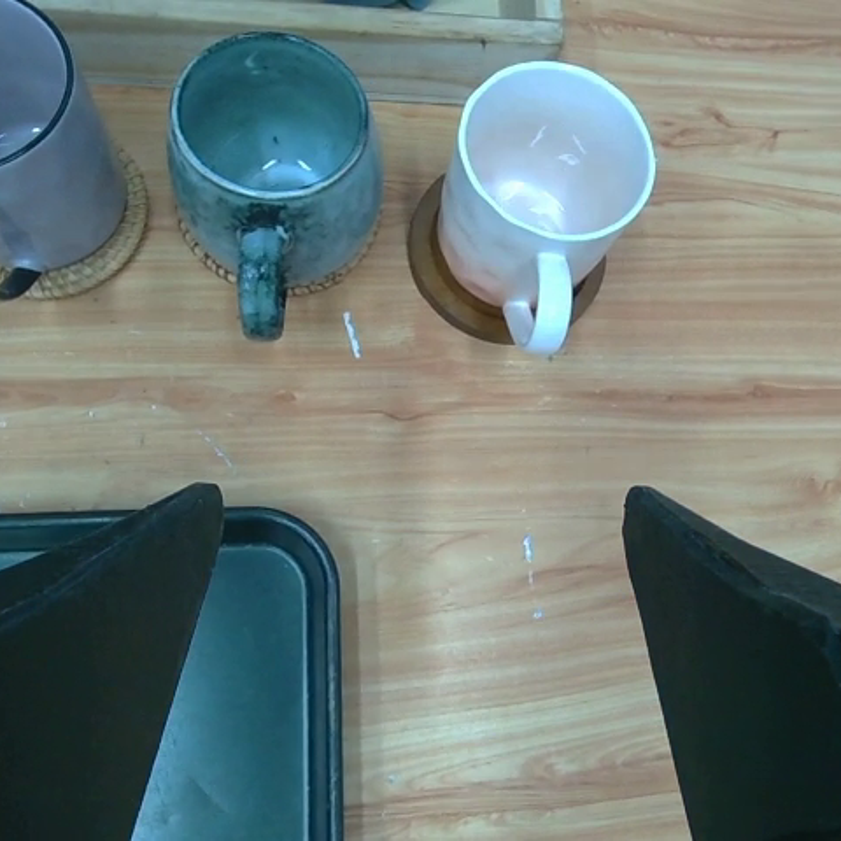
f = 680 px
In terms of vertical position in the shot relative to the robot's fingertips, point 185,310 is further up.
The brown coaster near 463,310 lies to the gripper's right.
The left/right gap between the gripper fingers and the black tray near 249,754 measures 8.2 centimeters to the left.
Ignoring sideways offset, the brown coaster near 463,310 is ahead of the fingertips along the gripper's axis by 19.3 centimeters.
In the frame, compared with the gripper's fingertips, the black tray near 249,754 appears lower.
